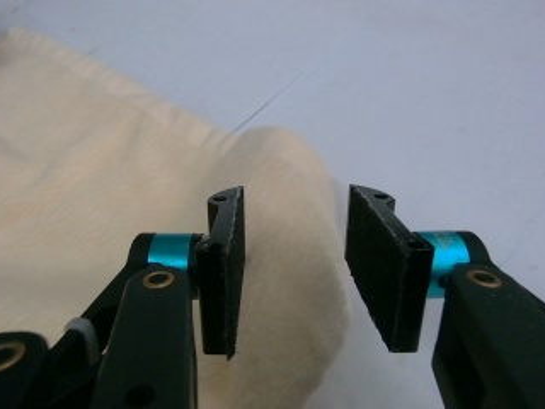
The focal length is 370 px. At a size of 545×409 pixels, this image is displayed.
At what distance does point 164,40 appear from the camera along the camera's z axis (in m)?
0.25

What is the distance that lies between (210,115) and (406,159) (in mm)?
106

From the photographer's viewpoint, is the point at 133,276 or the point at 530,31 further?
the point at 530,31

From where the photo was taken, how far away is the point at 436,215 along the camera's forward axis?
0.510ft

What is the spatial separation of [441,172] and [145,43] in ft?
0.69

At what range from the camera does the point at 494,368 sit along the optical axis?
52mm

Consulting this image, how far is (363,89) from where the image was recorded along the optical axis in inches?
7.85

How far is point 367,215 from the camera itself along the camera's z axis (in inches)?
3.70

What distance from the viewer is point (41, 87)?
24.4 cm

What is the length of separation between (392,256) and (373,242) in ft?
0.03

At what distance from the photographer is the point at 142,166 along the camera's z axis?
19.3 cm

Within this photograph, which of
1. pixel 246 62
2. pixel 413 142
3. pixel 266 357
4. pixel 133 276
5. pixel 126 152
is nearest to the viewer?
pixel 133 276

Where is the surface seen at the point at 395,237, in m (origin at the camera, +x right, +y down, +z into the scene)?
(0.025, 0.007, 0.077)

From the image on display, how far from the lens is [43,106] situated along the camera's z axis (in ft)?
0.76

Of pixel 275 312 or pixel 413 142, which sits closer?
pixel 275 312

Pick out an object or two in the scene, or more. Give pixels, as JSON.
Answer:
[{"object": "towel", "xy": [273, 171]}]

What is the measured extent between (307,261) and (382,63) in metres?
0.14

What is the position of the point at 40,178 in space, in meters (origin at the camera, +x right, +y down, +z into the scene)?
(-0.129, -0.015, 0.199)
